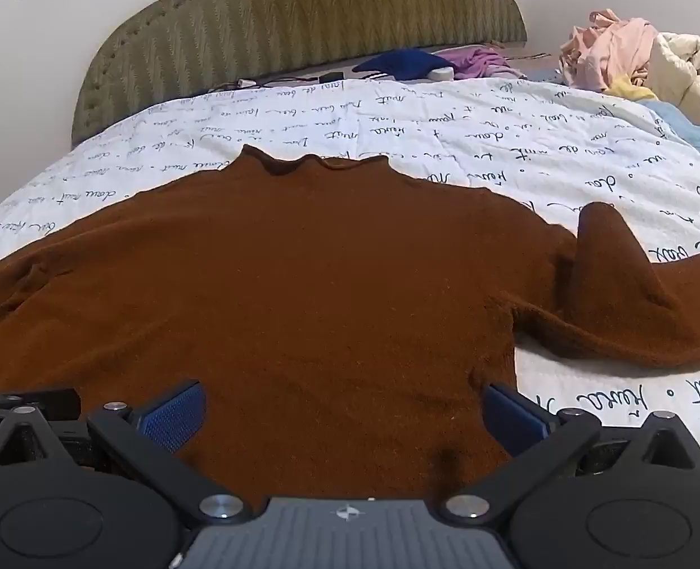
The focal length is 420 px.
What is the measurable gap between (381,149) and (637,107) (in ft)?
1.406

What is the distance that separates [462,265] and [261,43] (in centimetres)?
115.9

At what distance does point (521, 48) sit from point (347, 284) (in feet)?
7.377

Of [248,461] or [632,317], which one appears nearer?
[248,461]

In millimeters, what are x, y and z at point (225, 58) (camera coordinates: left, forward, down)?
(364, 1069, -667)

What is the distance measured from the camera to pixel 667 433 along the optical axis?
0.067m

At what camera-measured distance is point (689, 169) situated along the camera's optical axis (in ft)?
1.129

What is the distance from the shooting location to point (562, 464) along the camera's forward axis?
0.065 m

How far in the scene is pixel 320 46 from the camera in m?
1.237

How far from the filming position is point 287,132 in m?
0.542

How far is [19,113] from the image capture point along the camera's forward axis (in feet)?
2.596

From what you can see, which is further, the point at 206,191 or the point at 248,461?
the point at 206,191

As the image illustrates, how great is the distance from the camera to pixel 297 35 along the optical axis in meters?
1.168

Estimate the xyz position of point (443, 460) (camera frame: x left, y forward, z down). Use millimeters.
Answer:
(-40, 165, 75)

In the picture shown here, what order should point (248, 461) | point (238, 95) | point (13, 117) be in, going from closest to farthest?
point (248, 461) < point (238, 95) < point (13, 117)

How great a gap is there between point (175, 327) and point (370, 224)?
0.540 feet

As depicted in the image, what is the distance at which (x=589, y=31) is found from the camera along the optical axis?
2.694 ft

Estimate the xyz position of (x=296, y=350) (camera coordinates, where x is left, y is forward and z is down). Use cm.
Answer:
(2.9, 22.6, 3.6)

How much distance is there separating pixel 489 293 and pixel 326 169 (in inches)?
9.09

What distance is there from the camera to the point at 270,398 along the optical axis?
200 millimetres

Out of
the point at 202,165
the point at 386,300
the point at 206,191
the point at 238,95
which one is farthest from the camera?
the point at 238,95

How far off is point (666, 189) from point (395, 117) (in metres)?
0.362

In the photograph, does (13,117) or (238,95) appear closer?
(238,95)
